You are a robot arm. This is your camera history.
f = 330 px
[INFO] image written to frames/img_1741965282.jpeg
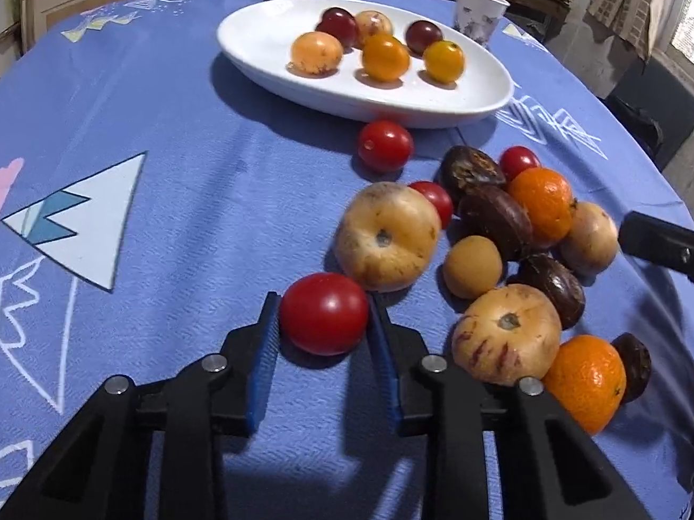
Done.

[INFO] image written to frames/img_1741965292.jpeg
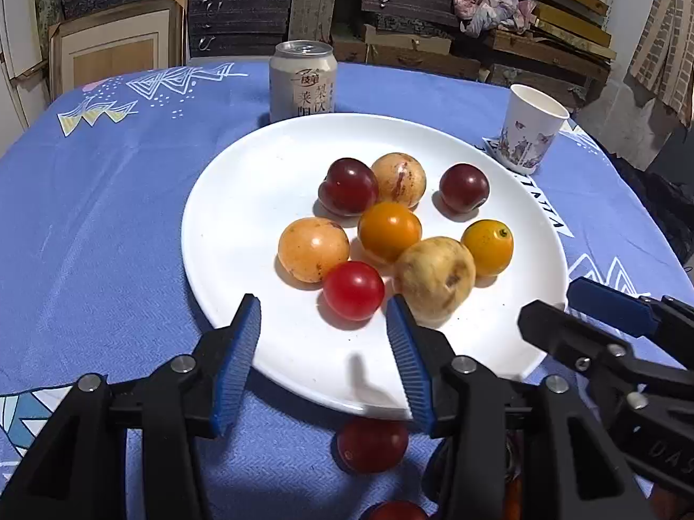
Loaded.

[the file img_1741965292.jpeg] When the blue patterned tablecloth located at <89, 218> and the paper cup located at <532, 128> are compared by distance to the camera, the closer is the blue patterned tablecloth.
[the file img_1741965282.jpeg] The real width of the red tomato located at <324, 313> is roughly 3.1 cm.
